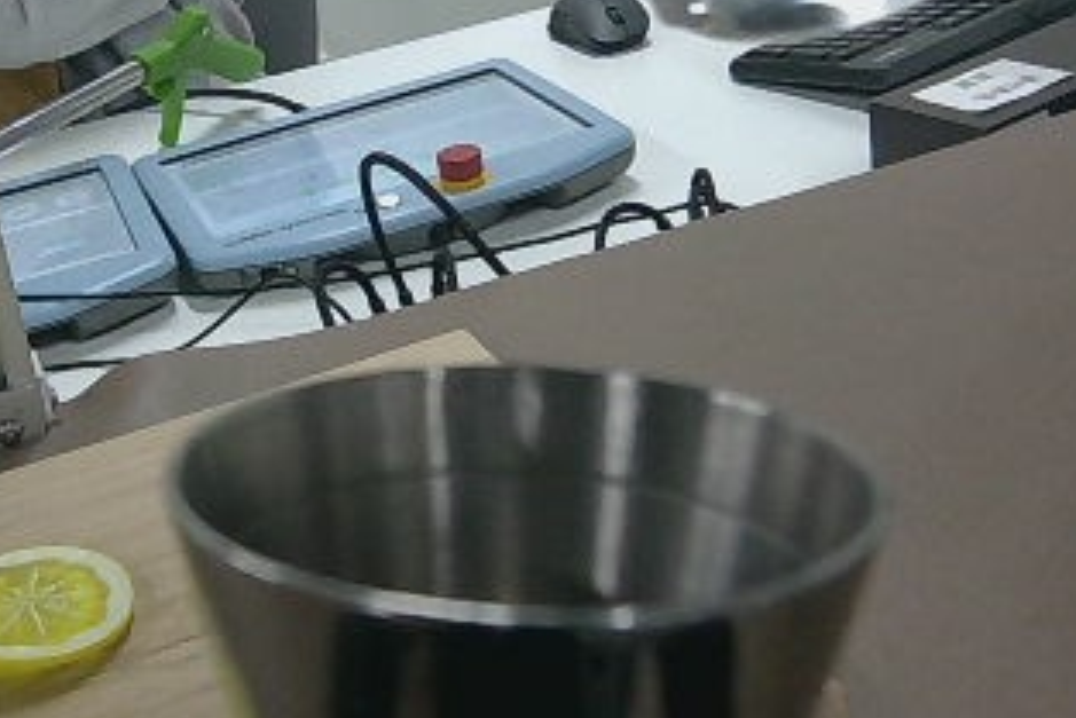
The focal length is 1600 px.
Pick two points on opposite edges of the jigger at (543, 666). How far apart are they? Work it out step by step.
Physical size ≈ 7.3 cm
Edges: (225, 666), (830, 666)
Size in the image = 830 − 225 = 605 px
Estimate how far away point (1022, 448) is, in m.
0.51
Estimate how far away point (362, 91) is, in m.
1.26
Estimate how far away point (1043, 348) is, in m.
0.57
